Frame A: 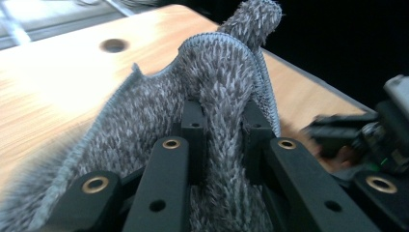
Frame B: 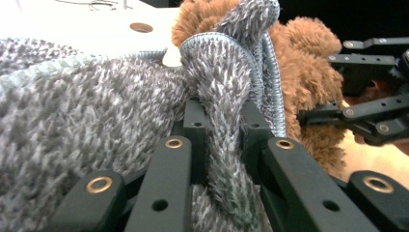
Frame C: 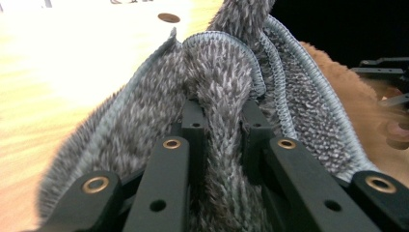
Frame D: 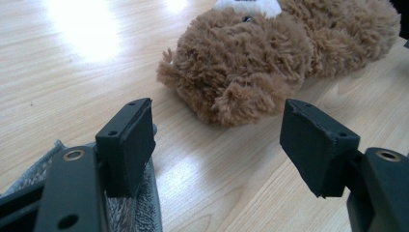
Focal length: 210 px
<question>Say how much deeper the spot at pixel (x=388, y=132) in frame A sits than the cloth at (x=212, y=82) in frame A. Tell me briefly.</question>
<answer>Approximately 6.7 cm.</answer>
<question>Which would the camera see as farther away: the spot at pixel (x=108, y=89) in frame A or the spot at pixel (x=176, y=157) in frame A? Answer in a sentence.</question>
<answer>It would be the spot at pixel (x=108, y=89) in frame A.</answer>
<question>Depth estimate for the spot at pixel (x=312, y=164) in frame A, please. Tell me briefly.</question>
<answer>Around 6.4 cm.</answer>
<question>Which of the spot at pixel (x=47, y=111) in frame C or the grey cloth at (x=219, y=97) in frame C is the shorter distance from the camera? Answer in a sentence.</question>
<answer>The grey cloth at (x=219, y=97) in frame C is in front.</answer>
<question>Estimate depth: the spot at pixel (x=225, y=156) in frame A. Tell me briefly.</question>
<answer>About 8.5 cm from the camera.</answer>
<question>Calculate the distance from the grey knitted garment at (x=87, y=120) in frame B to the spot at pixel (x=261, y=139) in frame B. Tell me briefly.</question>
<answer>Somewhere around 6.9 cm.</answer>
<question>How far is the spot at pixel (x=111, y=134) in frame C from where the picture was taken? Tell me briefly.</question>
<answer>Looks like 11.9 cm.</answer>
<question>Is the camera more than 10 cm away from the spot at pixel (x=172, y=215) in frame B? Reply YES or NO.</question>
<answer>NO</answer>
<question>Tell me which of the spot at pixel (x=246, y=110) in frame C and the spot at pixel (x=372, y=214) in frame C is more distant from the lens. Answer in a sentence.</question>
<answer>It's the spot at pixel (x=246, y=110) in frame C.</answer>
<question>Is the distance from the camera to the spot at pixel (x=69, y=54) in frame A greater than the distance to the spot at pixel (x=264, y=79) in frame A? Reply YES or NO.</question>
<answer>YES</answer>
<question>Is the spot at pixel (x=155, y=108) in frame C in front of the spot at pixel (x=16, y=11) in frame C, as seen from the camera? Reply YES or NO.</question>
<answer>YES</answer>
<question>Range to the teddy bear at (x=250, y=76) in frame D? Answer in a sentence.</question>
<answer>I'd estimate 16.5 cm.</answer>
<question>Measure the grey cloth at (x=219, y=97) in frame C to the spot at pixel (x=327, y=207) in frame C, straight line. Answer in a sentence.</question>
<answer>My estimate is 5.7 cm.</answer>
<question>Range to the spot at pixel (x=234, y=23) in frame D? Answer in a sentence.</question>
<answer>It's 17.8 cm away.</answer>
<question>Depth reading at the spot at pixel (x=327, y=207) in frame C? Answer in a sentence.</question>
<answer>The spot at pixel (x=327, y=207) in frame C sits about 5.1 cm away.</answer>
